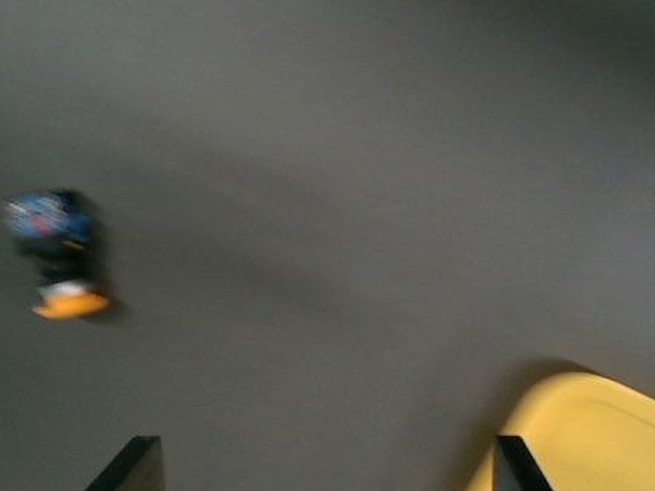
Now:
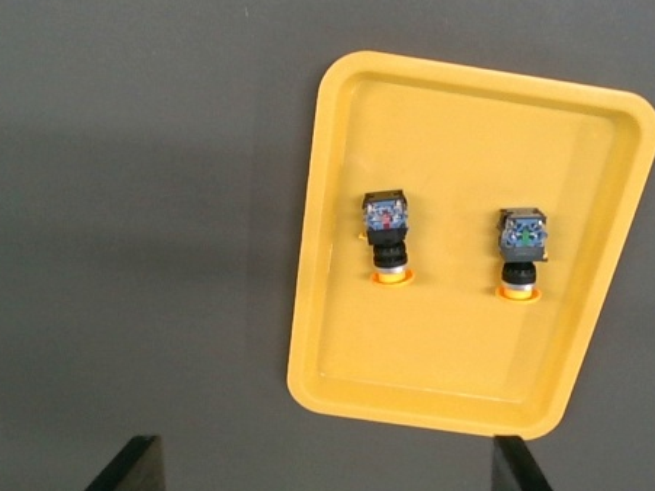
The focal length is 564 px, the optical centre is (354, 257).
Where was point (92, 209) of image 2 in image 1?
[177, 418]
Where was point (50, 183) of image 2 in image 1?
[139, 374]
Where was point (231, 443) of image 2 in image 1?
out of view
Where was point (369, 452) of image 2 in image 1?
out of view
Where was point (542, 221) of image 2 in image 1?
out of view
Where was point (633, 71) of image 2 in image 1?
out of view
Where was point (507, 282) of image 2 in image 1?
out of view
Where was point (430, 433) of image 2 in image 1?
out of view
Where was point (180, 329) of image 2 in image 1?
out of view
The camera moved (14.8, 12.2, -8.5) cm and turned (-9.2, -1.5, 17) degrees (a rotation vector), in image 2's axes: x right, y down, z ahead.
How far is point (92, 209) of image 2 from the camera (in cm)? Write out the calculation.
In image 1: (177, 418)
Lens distortion: small
Without the rotation = (177, 418) rotated by (9.2, 1.5, -17) degrees = (238, 364)
Shift in y = 364 - 209 = 155 px
Pixels from centre = 364 - 257 = 107 px
Depth = (focal length × move down - pixels from centre × move ahead) / shift = (564 × 12.2 - 107 × (-8.5)) / 155 = (6880.8 - (-909.5)) / 155 = 7790.3 / 155 = 50.3 cm
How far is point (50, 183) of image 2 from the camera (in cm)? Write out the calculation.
In image 1: (139, 374)
Lens distortion: small
Without the rotation = (139, 374) rotated by (9.2, 1.5, -17) degrees = (190, 336)
Shift in y = 336 - 183 = 153 px
Pixels from centre = 336 - 257 = 79 px
Depth = (focal length × move down - pixels from centre × move ahead) / shift = (564 × 12.2 - 79 × (-8.5)) / 153 = (6880.8 - (-671.5)) / 153 = 7552.3 / 153 = 49.4 cm
